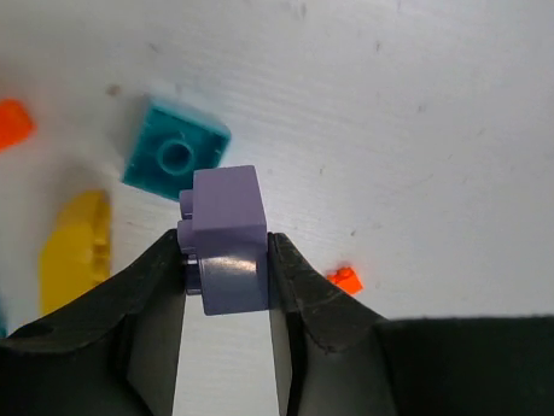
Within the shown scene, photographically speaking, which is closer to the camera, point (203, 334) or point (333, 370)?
point (333, 370)

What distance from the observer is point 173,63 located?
18.1 cm

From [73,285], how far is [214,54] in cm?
10.5

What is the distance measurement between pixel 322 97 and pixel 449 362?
176mm

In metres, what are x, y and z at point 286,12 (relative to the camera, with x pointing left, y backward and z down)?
(-0.004, -0.184, -0.077)

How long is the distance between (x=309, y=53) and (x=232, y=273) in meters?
0.102

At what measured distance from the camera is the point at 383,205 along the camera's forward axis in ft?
0.751

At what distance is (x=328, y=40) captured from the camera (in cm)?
19.2

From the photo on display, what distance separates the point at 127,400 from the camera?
0.279 feet

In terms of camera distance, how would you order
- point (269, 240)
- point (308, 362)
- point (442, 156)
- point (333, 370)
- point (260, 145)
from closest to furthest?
point (333, 370), point (308, 362), point (269, 240), point (260, 145), point (442, 156)

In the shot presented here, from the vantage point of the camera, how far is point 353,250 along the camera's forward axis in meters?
0.235

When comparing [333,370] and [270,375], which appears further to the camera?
[270,375]

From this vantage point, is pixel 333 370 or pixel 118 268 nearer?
pixel 333 370

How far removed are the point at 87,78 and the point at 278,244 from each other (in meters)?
0.104

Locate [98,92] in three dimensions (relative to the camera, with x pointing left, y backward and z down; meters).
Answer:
(0.070, -0.178, -0.045)

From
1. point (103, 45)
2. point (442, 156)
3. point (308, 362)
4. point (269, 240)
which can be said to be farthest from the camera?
point (442, 156)

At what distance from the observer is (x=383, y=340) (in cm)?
4.2

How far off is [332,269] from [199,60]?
0.118 meters

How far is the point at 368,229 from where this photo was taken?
0.233 meters

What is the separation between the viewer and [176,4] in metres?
0.173

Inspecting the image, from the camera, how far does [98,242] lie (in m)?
0.175

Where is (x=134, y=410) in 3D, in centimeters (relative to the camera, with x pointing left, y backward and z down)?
(2.8, -9.2, 4.0)

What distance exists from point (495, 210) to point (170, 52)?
176 mm
